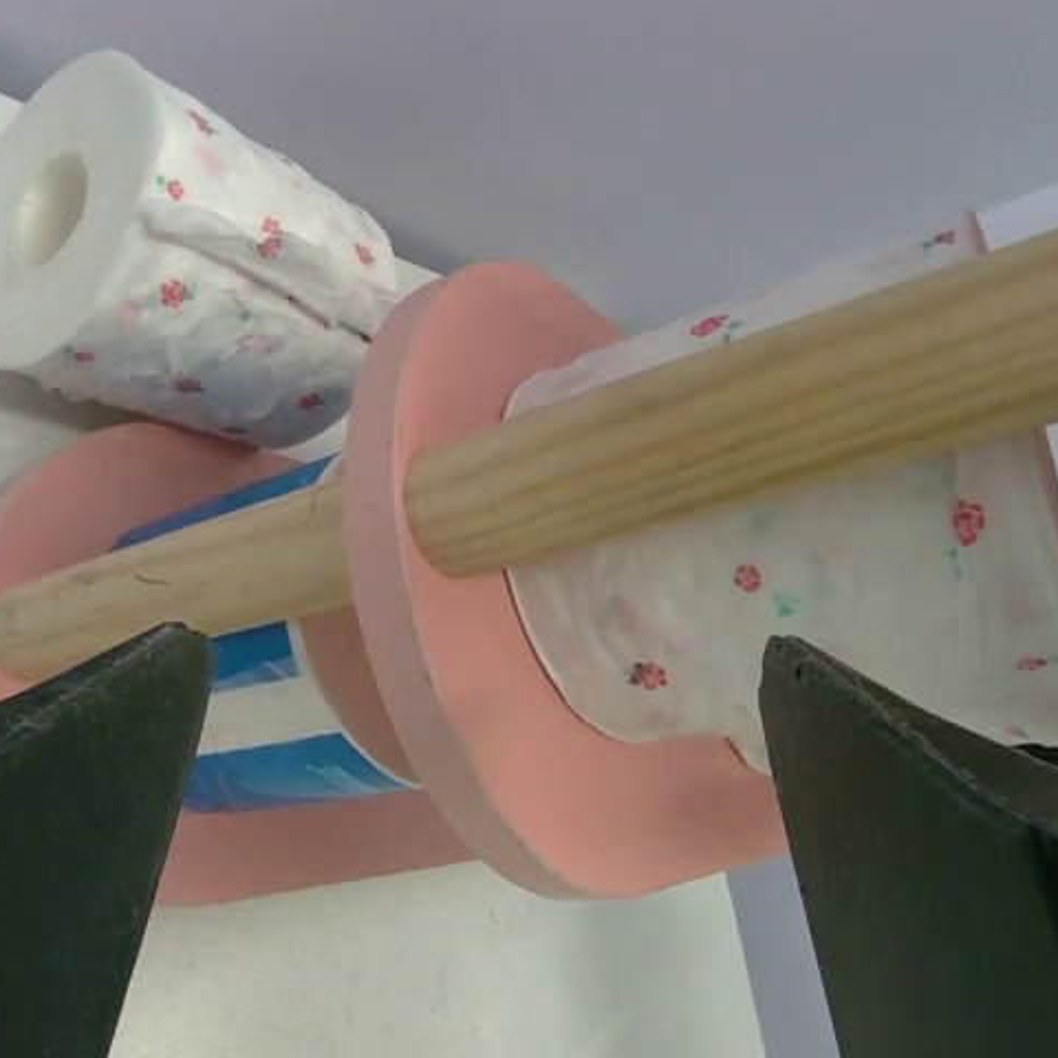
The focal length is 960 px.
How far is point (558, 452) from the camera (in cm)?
18.5
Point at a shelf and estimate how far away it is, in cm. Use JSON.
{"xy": [576, 490], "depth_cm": 18.6}
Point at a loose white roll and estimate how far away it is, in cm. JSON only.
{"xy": [168, 254], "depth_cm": 29.6}
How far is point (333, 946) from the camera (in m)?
0.410
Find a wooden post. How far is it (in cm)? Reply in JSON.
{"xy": [818, 364], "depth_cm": 15.8}
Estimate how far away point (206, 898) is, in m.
0.333
